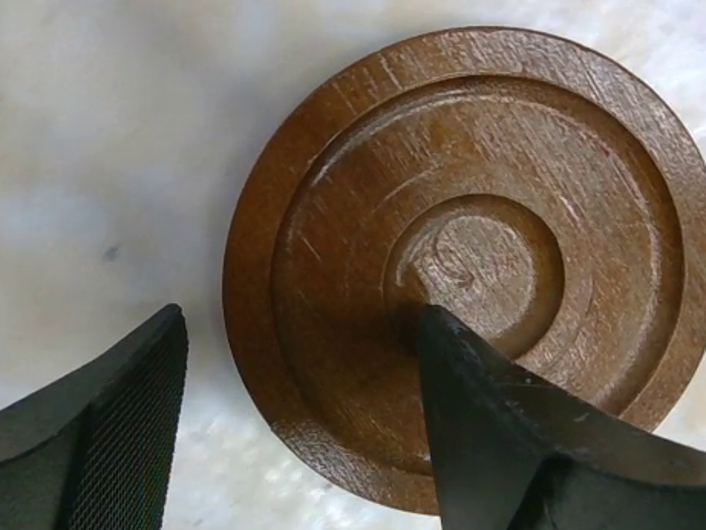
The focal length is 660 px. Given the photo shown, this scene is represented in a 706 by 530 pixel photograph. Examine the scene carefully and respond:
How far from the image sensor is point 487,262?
0.490 feet

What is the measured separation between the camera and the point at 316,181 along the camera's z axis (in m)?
0.141

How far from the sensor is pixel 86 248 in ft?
0.477

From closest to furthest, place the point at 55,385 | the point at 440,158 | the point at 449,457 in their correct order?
the point at 55,385, the point at 449,457, the point at 440,158

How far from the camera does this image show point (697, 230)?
0.150m

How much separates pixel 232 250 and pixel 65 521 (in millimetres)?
78

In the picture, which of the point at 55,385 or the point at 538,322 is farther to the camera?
the point at 538,322

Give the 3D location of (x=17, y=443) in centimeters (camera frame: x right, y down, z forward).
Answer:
(-3.8, 2.0, 7.3)

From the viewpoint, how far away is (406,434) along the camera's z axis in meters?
0.156

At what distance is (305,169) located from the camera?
14.0 centimetres

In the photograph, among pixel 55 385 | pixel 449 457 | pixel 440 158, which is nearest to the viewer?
pixel 55 385

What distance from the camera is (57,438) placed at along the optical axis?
0.075m

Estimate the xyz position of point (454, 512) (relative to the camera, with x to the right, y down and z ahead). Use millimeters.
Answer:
(17, 43, 118)

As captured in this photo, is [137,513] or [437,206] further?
[437,206]

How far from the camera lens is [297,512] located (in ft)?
0.547

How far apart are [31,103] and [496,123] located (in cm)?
10.0

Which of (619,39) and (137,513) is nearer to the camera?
(137,513)

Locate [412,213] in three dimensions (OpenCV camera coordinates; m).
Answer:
(0.013, -0.011, 0.145)

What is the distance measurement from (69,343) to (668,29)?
15.2 centimetres

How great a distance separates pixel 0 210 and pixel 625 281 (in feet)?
0.460

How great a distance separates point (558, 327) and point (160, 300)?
91 millimetres

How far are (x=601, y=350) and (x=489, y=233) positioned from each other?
0.038m

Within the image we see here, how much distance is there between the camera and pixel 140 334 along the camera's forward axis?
12.2 centimetres
